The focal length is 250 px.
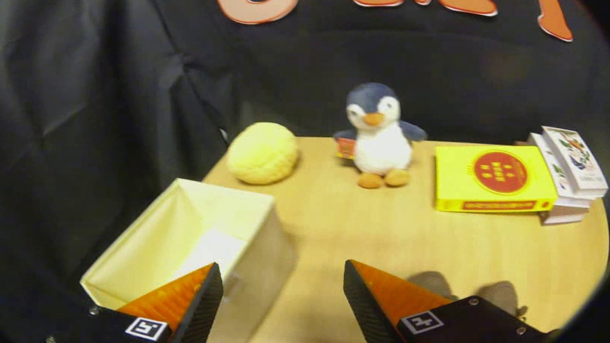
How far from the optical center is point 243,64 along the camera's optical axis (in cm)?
75.8

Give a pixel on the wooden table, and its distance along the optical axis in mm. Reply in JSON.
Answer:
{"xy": [364, 239], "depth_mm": 404}

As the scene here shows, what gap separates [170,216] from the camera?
359mm

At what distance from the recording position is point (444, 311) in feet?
0.229

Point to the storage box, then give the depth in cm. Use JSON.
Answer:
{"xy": [251, 246], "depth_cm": 25.6}

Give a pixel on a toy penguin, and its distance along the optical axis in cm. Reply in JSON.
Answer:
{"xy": [379, 133], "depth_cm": 45.0}

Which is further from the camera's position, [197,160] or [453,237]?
[197,160]

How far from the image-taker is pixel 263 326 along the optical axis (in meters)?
0.296

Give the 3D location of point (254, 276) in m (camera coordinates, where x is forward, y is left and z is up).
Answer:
(0.267, 0.057, -0.144)

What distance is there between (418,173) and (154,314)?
0.523 m

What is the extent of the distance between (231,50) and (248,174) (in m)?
0.547

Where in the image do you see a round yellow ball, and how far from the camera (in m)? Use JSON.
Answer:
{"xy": [262, 152], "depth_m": 0.500}

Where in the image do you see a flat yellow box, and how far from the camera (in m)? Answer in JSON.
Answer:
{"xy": [492, 180], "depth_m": 0.366}

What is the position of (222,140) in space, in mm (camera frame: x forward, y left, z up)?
(997, 348, 150)

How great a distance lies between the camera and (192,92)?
843 mm

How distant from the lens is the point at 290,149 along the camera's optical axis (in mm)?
528

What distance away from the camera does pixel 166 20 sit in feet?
2.214

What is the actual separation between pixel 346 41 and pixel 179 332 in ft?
2.235

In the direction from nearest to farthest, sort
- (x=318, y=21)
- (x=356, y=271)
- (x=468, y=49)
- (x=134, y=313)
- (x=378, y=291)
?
(x=134, y=313) → (x=378, y=291) → (x=356, y=271) → (x=468, y=49) → (x=318, y=21)

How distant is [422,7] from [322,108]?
0.467 metres

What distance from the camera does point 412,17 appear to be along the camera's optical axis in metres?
0.428

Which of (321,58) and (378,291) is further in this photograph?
(321,58)
